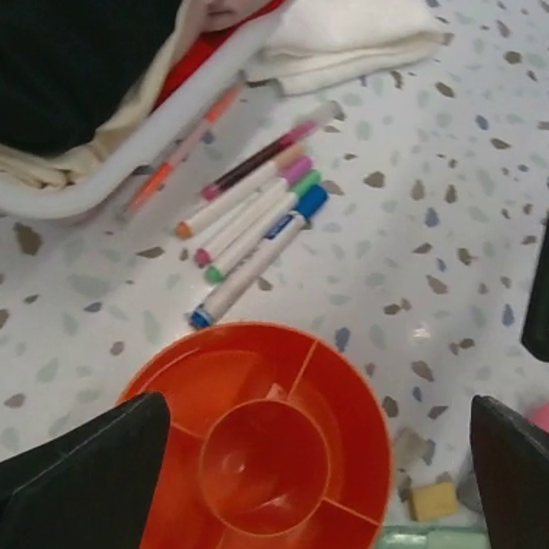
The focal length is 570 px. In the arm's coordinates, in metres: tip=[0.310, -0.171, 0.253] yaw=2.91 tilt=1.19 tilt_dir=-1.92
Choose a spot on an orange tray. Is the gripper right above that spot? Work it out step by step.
Orange tray: at (272, 494)
Spot straight below the gripper: (237, 458)
Offset right in the picture ~ 0.021 m
Offset up in the picture ~ -0.020 m
Picture right, in the arm's axes = (cos(yaw), sin(yaw)) = (cos(2.91), sin(2.91)) = (-0.973, 0.230)
Picture up, in the arm's axes = (-sin(yaw), cos(yaw)) = (-0.230, -0.973)
Move = offset right * picture right + offset up * picture up = 0.021 * (-0.973, 0.230) + (-0.020) * (-0.230, -0.973) = (-0.016, 0.024) m
New position = tip + move = (0.310, -0.171) + (-0.016, 0.024) = (0.294, -0.147) m
Distance to move = sqrt((-0.016)**2 + 0.024**2) = 0.029 m
Lined up (within 0.02 m)? 0.029 >= 0.02, so no
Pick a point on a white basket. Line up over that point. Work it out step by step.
White basket: at (15, 198)
Spot straight below the gripper: (237, 458)
Offset right in the picture ~ -0.122 m
Offset up in the picture ~ 0.116 m
Picture right, in the arm's axes = (cos(yaw), sin(yaw)) = (cos(2.91), sin(2.91)) = (-0.973, 0.230)
Picture up, in the arm's axes = (-sin(yaw), cos(yaw)) = (-0.230, -0.973)
Move = offset right * picture right + offset up * picture up = -0.122 * (-0.973, 0.230) + 0.116 * (-0.230, -0.973) = (0.092, -0.141) m
New position = tip + move = (0.310, -0.171) + (0.092, -0.141) = (0.402, -0.312) m
Distance to move = sqrt(0.092**2 + (-0.141)**2) = 0.168 m
Lined up to begin with (within 0.02 m)? 0.168 >= 0.02, so no
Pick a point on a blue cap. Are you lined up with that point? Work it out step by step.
Blue cap: at (311, 202)
Spot straight below the gripper: (237, 458)
Offset right in the picture ~ 0.047 m
Offset up in the picture ~ 0.191 m
Picture right, in the arm's axes = (cos(yaw), sin(yaw)) = (cos(2.91), sin(2.91)) = (-0.973, 0.230)
Picture up, in the arm's axes = (-sin(yaw), cos(yaw)) = (-0.230, -0.973)
Move = offset right * picture right + offset up * picture up = 0.047 * (-0.973, 0.230) + 0.191 * (-0.230, -0.973) = (-0.090, -0.175) m
New position = tip + move = (0.310, -0.171) + (-0.090, -0.175) = (0.220, -0.346) m
Distance to move = sqrt((-0.090)**2 + (-0.175)**2) = 0.197 m
Lined up (within 0.02 m)? 0.197 >= 0.02, so no
